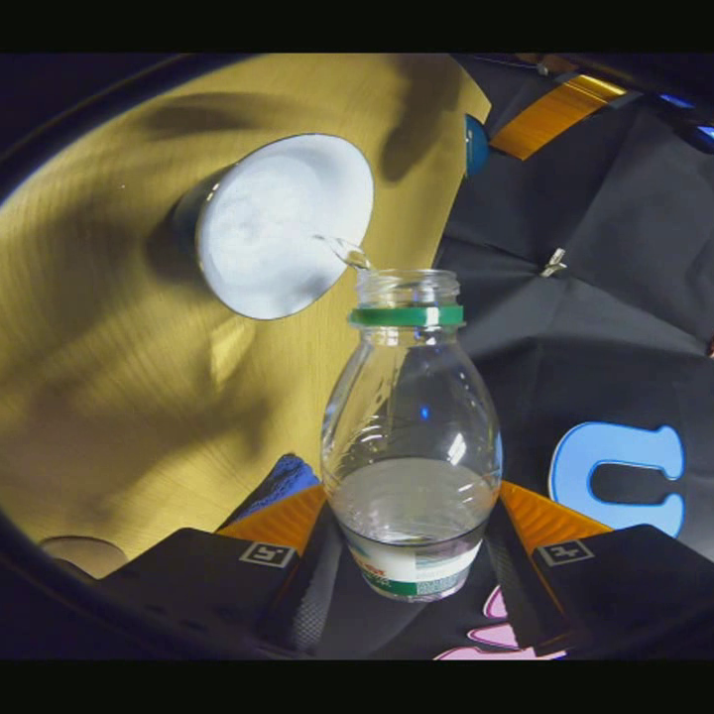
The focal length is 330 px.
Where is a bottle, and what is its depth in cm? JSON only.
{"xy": [413, 447], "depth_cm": 9.5}
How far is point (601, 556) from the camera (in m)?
0.067
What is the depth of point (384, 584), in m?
0.116
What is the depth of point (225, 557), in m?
0.069
